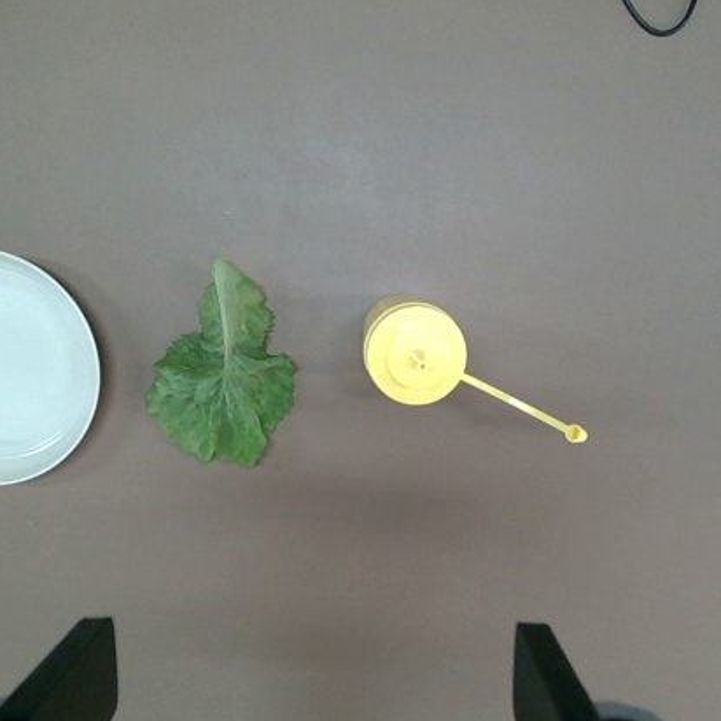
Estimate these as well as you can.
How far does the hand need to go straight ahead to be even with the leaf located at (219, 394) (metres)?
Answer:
Around 0.405 metres to go.
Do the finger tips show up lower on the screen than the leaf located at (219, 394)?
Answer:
Yes.
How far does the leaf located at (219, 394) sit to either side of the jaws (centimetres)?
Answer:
Just about 10.7 centimetres to the left.
